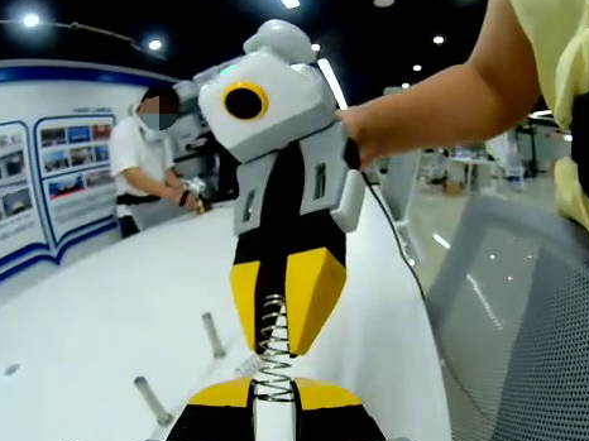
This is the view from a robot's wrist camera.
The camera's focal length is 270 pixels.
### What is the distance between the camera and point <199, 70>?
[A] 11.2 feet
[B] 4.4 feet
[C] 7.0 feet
A

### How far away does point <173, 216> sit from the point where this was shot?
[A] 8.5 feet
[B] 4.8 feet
B

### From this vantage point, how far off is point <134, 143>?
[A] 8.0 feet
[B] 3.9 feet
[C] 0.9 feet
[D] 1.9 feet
B

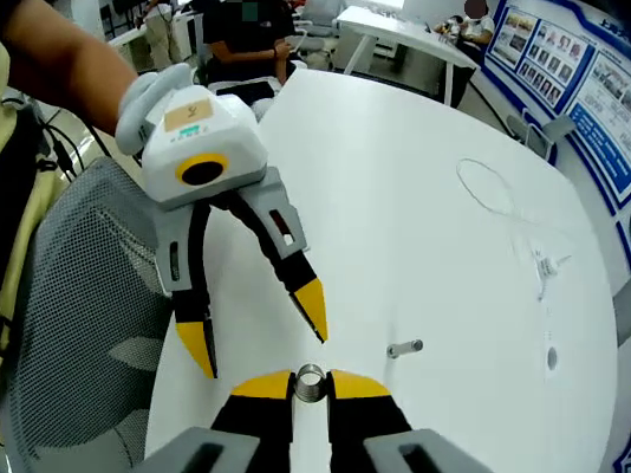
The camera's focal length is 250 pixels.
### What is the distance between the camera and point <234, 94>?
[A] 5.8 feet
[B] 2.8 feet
B

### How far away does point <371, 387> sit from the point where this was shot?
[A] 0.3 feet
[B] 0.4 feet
A

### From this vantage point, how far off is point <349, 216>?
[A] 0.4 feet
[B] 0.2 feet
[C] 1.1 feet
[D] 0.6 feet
C

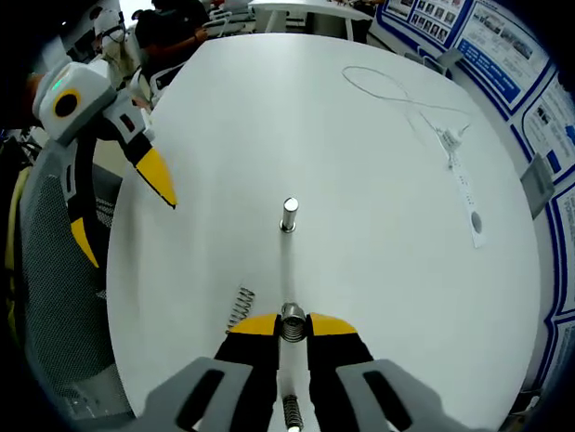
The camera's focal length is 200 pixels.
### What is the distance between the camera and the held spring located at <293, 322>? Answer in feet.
0.4 feet

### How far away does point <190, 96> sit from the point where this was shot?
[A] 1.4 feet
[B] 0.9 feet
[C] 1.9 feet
B

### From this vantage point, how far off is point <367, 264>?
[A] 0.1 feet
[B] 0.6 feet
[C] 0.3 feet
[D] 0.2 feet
B

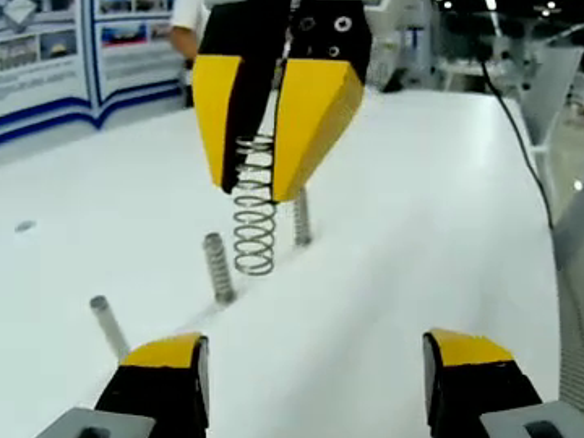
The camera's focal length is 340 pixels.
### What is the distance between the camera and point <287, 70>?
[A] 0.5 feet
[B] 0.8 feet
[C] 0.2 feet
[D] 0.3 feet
D

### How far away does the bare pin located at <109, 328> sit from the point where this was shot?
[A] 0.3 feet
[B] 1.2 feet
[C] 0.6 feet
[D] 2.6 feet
C

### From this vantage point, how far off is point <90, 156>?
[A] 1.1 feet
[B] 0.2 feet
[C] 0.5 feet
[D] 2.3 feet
D

